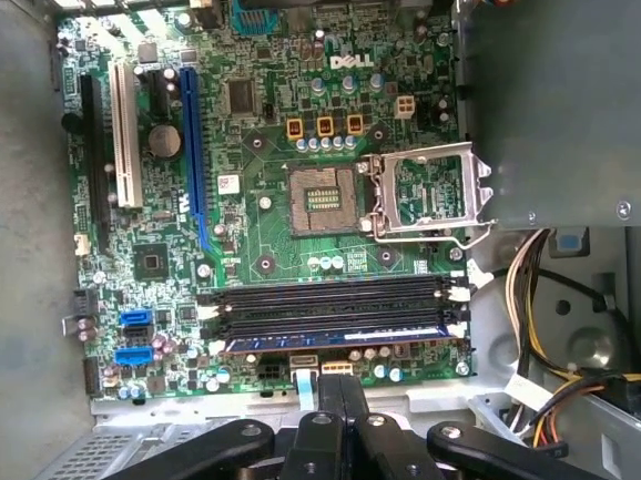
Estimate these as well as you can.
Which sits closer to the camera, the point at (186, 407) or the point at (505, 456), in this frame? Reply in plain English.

In the depth comparison of the point at (186, 407) and the point at (505, 456), the closer one is the point at (505, 456).

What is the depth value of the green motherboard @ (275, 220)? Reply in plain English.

Seen from the camera, the green motherboard @ (275, 220) lies at a depth of 0.274 metres.

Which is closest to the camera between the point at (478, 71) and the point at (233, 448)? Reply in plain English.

Of the point at (478, 71) and the point at (233, 448), the lower depth value goes to the point at (233, 448).

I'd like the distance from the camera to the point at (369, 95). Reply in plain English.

Judging by eye, the point at (369, 95) is 0.274 metres from the camera.

